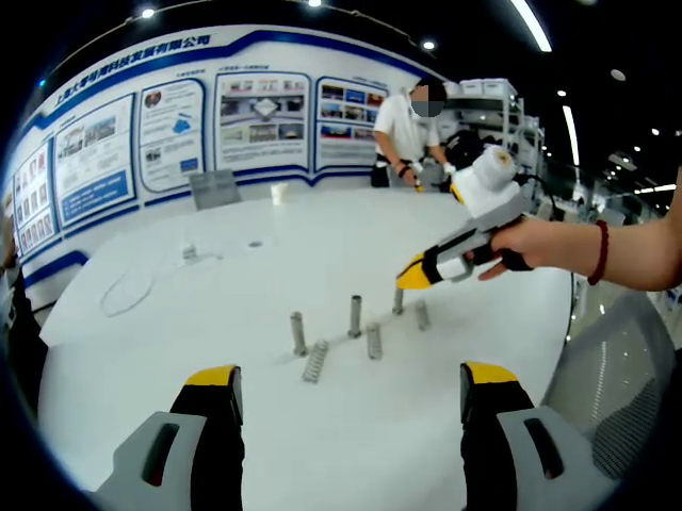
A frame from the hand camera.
Estimate the distance from the camera to the pins seen at [355, 315]. [inches] -> 10.1
Estimate the distance from the camera to point [433, 318]. [inches] -> 12.0
Estimate the distance from the camera to point [386, 446]. [inches] -> 5.7
